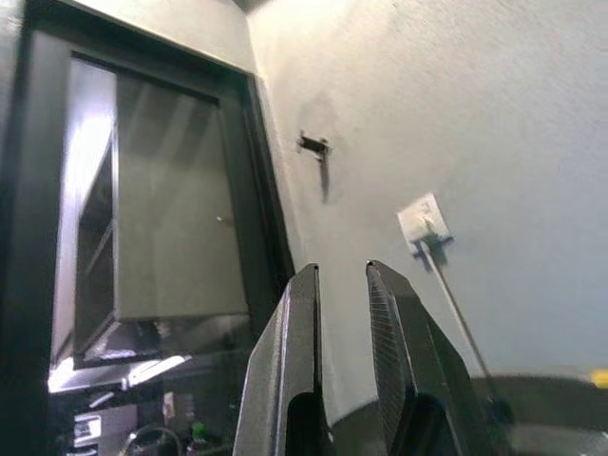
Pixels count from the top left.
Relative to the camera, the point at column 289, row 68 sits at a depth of 108.6 centimetres.
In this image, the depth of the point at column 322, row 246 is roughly 88.0 centimetres.
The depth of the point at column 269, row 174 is 101.5 centimetres.
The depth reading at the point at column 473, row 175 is 61.1 centimetres.
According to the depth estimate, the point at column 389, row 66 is 78.3 centimetres from the camera.
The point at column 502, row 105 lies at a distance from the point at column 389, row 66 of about 26.7 centimetres.
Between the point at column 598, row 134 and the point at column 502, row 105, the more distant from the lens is the point at column 502, row 105.
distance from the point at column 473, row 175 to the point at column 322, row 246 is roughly 37.5 centimetres
